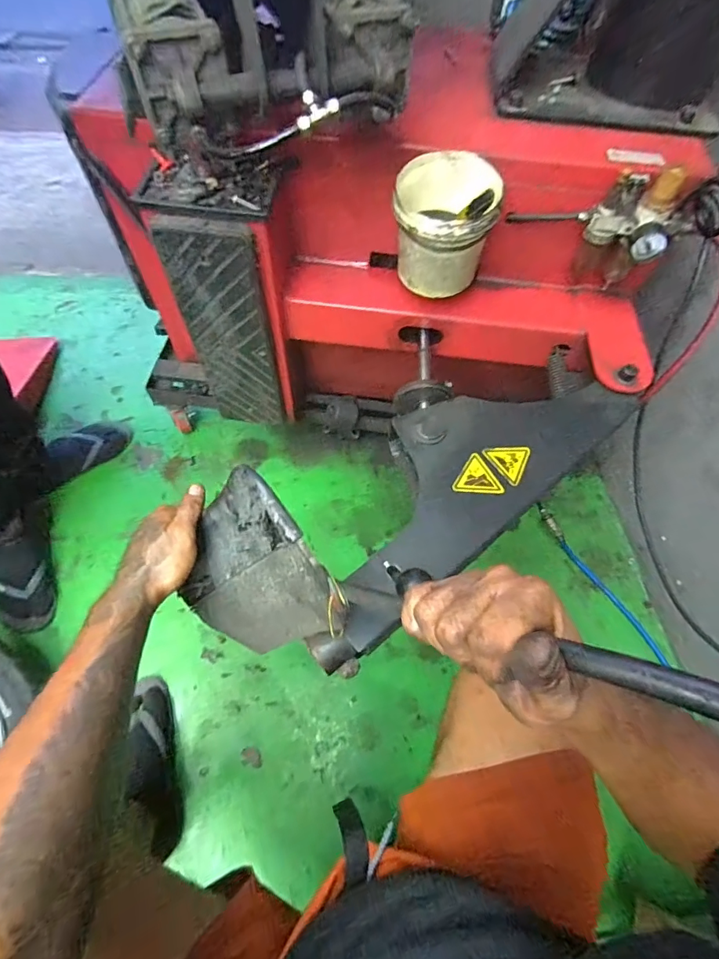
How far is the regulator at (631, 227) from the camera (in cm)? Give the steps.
Endpoints: (577, 275), (685, 170)
Real size ~ 19.3 cm
Size in the image = sqrt((685 - 577)**2 + (275 - 170)**2) = 151 px
Focal length ~ 430 px
Depth = focal length * real size / size in the image = 430 * 19.3 / 151 = 55.0 cm
